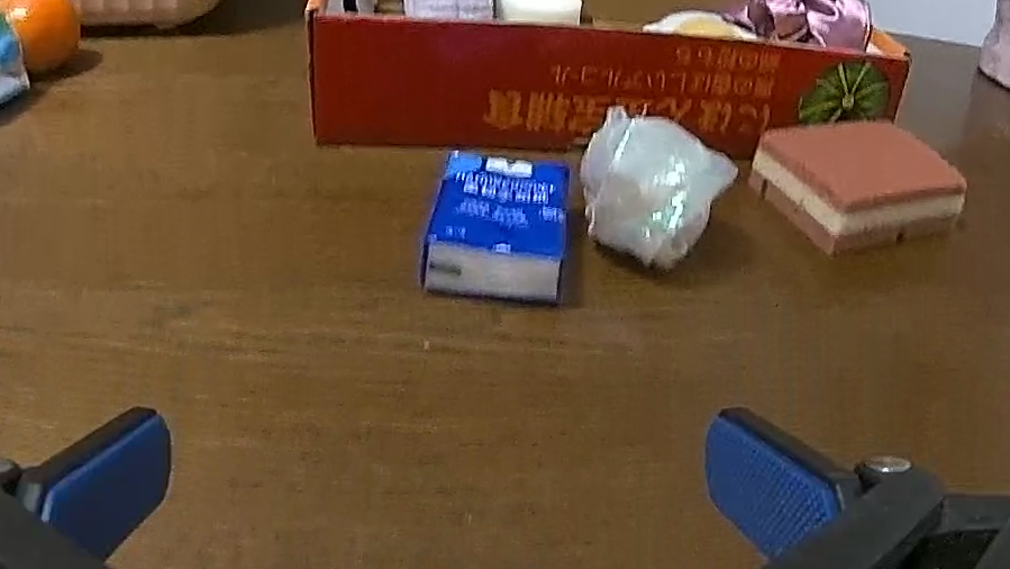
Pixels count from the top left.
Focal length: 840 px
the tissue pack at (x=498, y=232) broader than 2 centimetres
Yes.

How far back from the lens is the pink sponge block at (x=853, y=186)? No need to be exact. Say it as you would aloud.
Thirty-five centimetres.

